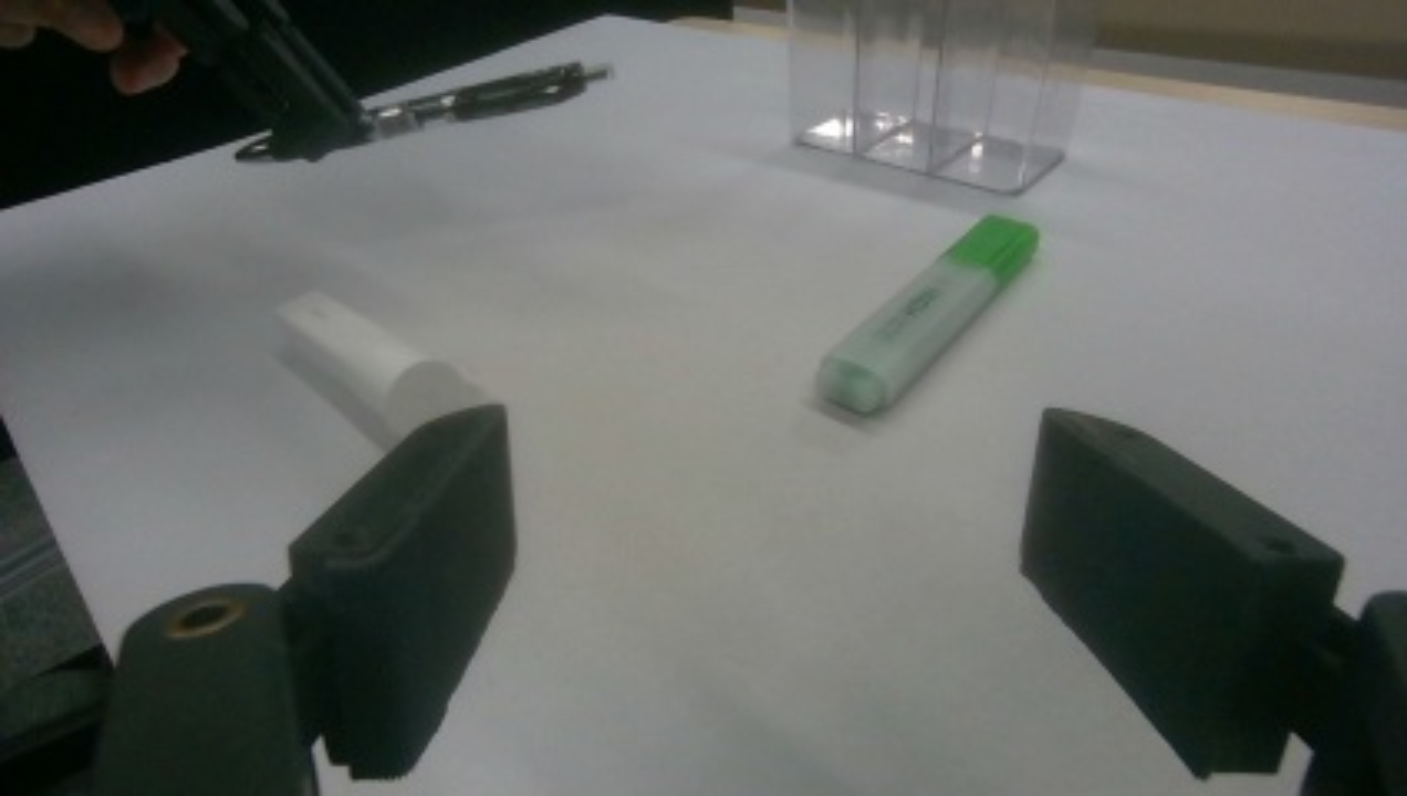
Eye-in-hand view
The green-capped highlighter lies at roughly 21.7cm from the camera.
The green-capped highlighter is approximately 2.2cm in width.
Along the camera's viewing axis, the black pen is 27.9cm out.
